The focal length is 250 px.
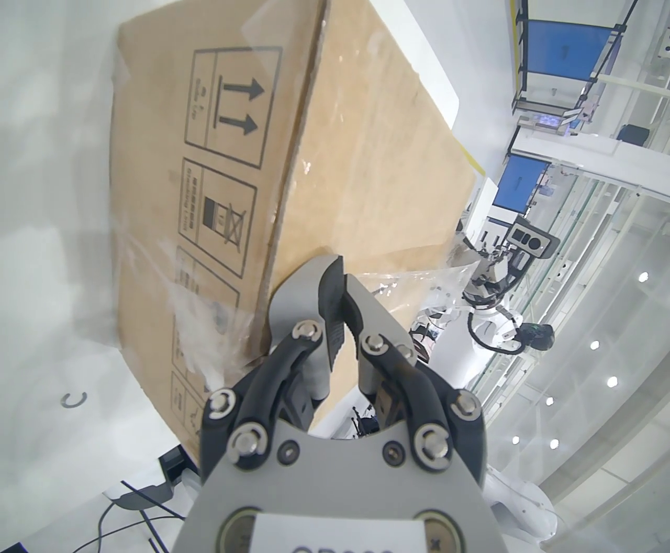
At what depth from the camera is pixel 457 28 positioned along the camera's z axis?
1.745 meters

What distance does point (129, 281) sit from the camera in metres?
0.162

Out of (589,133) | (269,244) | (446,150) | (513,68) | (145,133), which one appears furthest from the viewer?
(589,133)

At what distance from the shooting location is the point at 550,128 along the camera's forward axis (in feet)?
15.184

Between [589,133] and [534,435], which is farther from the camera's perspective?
[534,435]

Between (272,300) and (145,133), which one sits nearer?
(272,300)

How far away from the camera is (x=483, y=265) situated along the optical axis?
1.212 feet

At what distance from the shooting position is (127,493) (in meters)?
0.628

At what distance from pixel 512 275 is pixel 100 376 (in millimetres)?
548

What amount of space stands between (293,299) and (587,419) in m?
7.331

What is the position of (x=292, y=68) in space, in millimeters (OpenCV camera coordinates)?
(-14, -61, 71)

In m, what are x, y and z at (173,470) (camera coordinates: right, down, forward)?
(-0.527, 0.608, 0.737)

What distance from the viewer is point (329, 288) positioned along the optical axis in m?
0.104

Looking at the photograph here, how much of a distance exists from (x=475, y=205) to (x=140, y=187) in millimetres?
1707

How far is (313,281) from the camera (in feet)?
0.320

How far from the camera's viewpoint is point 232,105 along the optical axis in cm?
8.5

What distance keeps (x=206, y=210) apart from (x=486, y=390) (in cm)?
683.3

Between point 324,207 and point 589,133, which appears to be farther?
point 589,133

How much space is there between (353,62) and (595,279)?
705.0cm

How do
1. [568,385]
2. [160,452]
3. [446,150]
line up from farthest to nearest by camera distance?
[568,385] → [160,452] → [446,150]

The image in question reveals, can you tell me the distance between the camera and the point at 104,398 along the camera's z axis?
0.214 m

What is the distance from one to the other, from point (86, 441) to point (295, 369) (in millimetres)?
294

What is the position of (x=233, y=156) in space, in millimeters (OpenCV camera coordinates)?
(-39, -43, 89)
